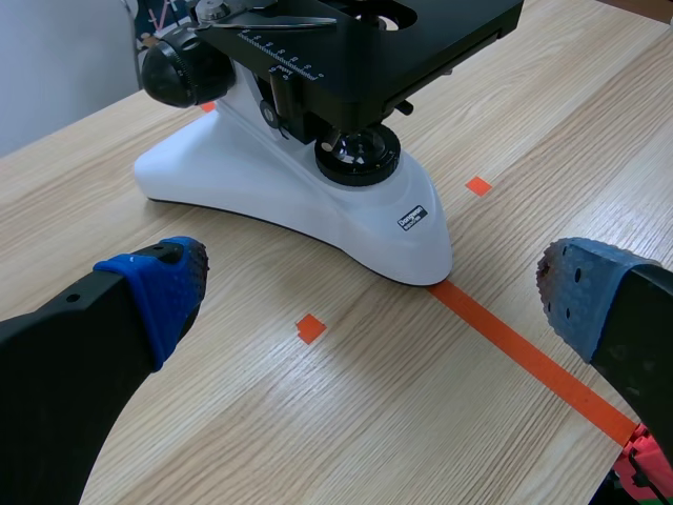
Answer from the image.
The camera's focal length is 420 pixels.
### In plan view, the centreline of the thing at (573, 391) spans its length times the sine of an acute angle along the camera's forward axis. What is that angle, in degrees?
47 degrees.

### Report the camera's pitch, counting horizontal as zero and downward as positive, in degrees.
55 degrees.

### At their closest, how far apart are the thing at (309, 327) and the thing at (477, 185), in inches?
7.7 inches.

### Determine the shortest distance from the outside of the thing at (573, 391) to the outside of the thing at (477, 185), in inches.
4.2 inches.

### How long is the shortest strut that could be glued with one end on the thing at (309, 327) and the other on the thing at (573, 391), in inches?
3.5 inches.

